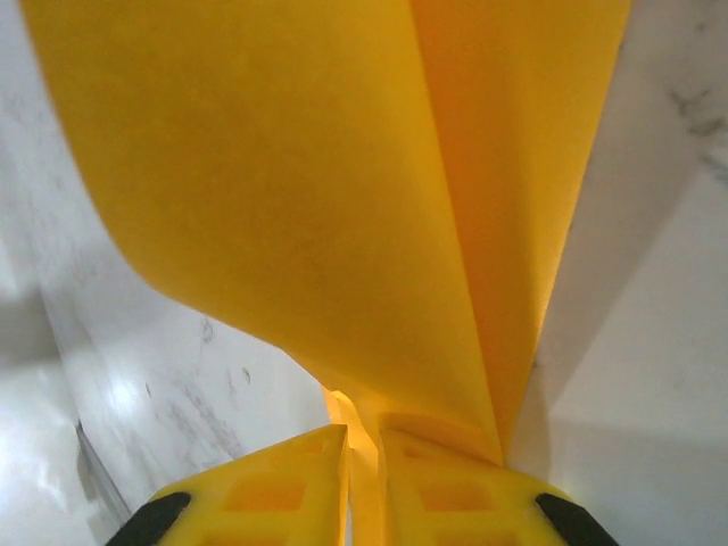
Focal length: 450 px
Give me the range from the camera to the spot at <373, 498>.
I'd say 9.8 cm.

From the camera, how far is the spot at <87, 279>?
I'd estimate 28.7 cm.

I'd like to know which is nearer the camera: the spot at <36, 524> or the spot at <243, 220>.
The spot at <243, 220> is nearer.

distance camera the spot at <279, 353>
It's 12.0 cm away.

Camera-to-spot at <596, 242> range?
Looks like 5.3 cm.

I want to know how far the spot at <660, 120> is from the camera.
Looks like 4.5 cm.

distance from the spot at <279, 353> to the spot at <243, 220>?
Around 5.2 cm.

